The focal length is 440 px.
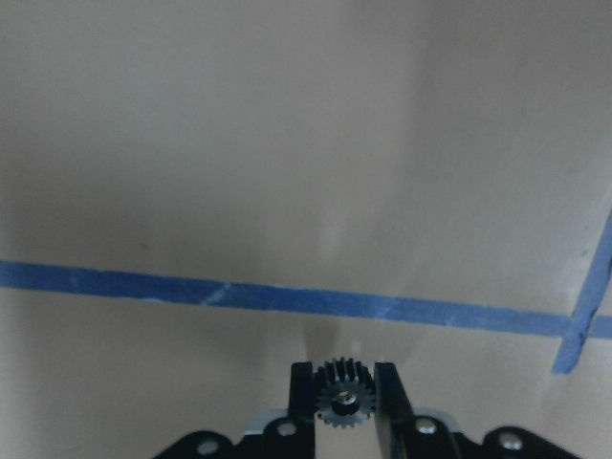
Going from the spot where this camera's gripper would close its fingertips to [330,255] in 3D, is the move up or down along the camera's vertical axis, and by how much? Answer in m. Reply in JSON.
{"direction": "up", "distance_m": 0.049}

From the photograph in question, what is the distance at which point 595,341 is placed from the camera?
0.175 metres

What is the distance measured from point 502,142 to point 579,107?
2.7 centimetres

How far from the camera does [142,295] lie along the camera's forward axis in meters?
0.154

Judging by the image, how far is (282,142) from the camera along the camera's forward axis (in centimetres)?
14.0

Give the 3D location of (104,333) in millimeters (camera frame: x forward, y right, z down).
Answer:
(158, -72, 36)

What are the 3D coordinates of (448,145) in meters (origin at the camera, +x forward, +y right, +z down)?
(0.144, 0.046, -0.028)

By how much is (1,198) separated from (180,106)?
0.211ft

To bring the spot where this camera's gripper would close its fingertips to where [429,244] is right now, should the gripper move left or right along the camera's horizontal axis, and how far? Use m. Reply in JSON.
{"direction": "right", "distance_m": 0.030}

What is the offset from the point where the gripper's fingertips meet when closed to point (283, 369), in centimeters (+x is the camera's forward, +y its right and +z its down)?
(0.8, -2.2, -0.5)

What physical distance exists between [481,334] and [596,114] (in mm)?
86

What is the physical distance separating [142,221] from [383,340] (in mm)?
96

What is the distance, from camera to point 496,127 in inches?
5.63

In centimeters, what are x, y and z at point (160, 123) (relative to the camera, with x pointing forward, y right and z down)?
(13.5, -4.5, -3.3)

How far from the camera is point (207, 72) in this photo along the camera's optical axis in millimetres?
131

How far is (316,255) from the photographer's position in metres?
0.153

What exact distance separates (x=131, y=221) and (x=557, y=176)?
0.470ft

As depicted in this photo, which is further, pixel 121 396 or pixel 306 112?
pixel 121 396

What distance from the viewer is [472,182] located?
149 mm

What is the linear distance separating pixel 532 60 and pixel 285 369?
0.442 ft

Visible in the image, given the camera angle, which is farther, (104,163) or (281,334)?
(281,334)

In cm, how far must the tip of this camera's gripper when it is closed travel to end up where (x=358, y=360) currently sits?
1.3

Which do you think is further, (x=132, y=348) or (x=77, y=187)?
(x=132, y=348)

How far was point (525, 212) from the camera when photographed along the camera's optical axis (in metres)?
0.154

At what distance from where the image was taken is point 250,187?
144 mm
